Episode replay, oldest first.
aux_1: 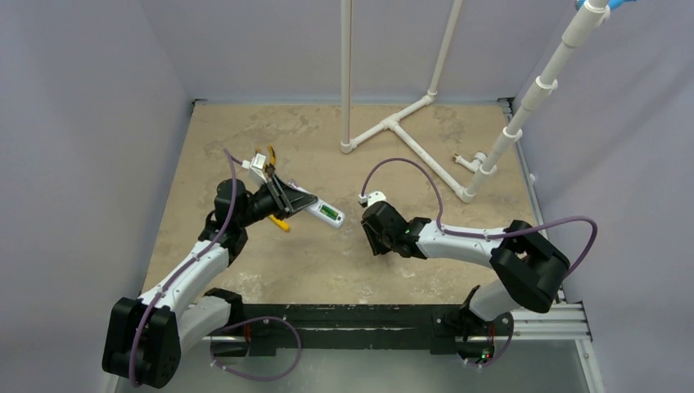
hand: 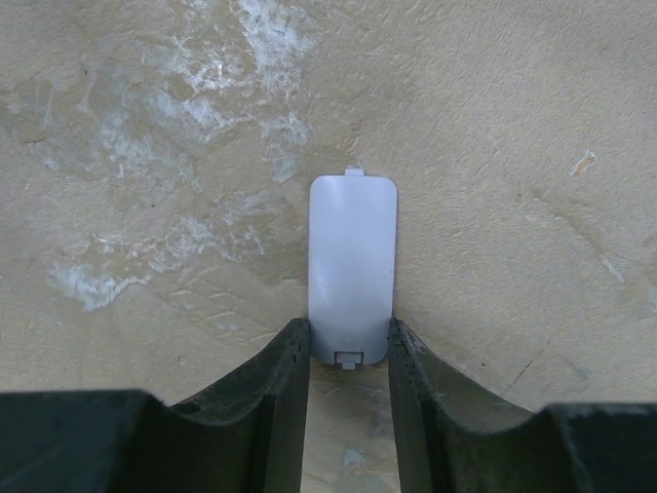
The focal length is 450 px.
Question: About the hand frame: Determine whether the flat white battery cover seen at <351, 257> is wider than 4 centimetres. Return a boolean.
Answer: false

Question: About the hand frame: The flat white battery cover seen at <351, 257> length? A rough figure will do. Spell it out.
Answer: seven centimetres

